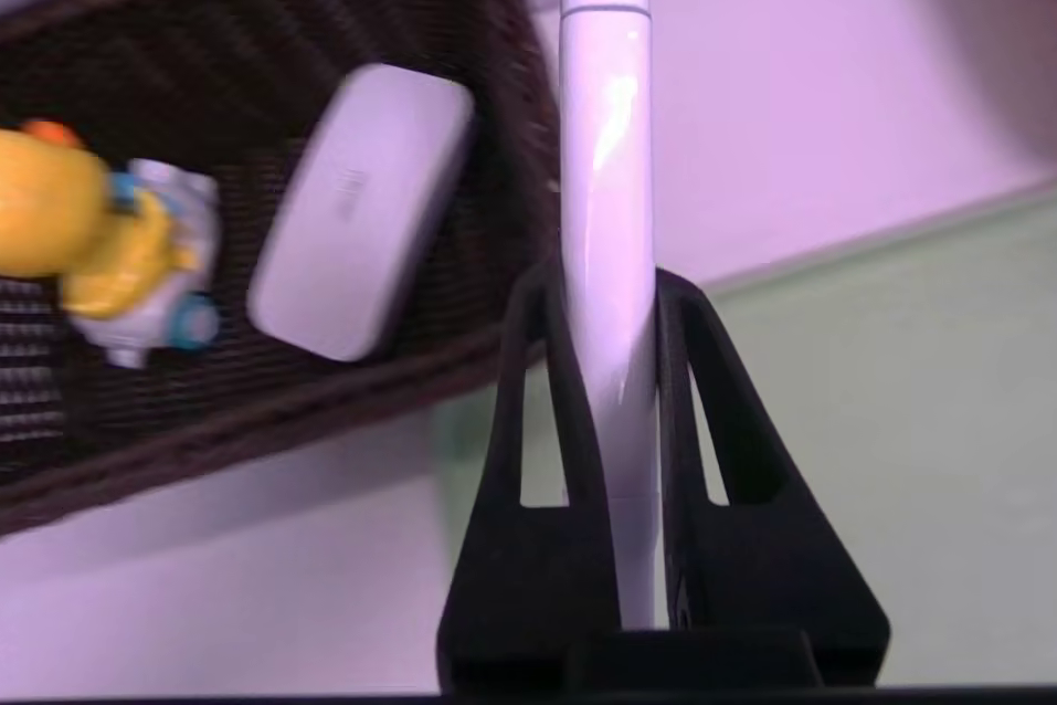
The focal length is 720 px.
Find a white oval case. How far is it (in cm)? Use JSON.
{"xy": [359, 208], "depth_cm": 30.0}
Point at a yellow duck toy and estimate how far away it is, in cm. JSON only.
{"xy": [7, 201], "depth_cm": 23.9}
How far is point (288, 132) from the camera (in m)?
0.358
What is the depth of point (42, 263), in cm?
25.6
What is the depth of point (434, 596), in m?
0.301
